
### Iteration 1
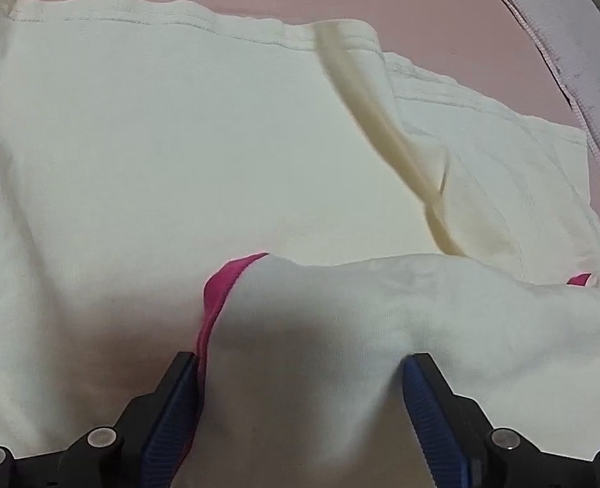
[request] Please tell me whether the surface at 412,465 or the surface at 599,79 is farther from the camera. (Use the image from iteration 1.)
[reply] surface at 599,79
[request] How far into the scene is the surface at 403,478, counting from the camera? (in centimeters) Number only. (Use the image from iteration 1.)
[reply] 10.5

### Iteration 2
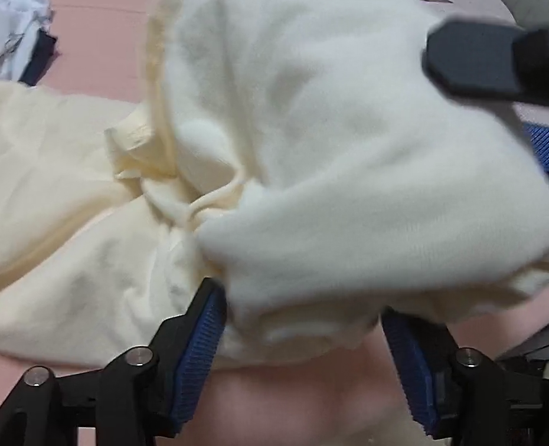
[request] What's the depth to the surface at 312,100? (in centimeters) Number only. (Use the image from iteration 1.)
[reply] 20.5

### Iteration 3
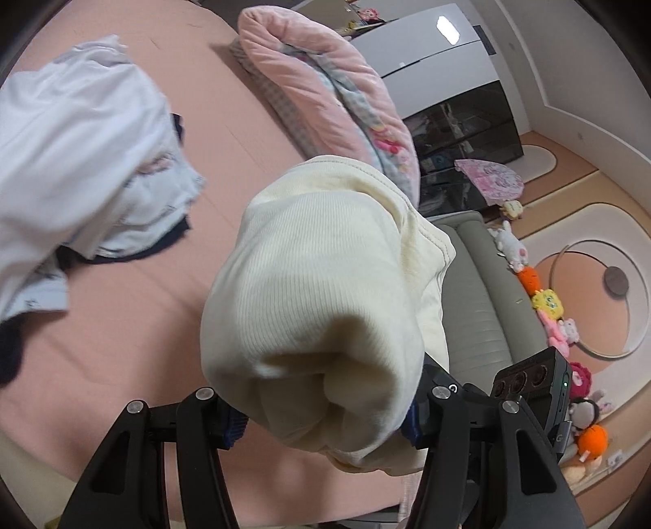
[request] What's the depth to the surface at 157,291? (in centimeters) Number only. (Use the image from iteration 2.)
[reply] 14.4
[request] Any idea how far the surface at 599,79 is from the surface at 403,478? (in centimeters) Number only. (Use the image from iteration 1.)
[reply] 67.9
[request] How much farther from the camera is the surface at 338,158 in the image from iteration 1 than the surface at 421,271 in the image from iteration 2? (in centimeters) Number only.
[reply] 13.2
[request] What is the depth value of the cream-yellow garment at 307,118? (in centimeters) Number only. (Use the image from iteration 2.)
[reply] 8.3
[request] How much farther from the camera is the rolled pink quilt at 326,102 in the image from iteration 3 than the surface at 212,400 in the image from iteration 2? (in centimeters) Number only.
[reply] 43.9
